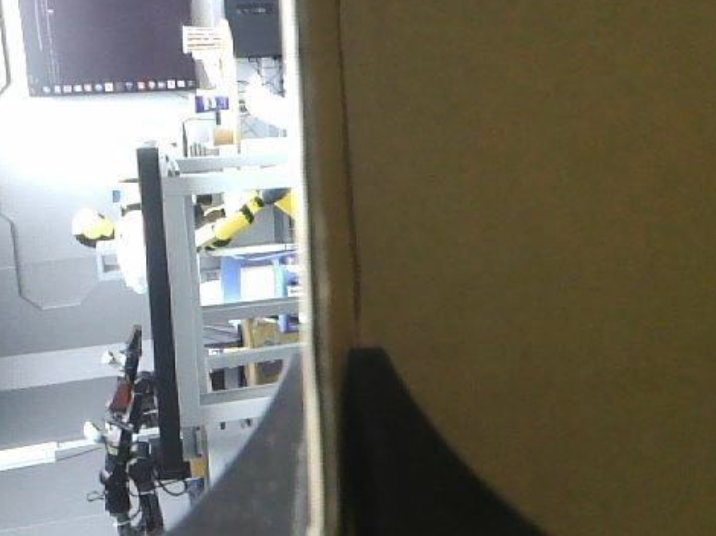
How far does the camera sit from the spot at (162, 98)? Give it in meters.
The camera's distance to the spot at (162, 98) comes out to 4.40 meters.

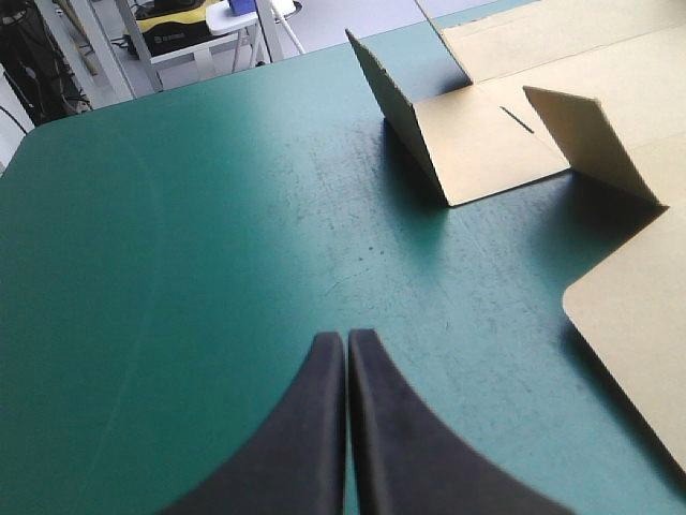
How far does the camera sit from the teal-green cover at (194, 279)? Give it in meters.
The camera's distance to the teal-green cover at (194, 279) comes out to 0.42 meters.

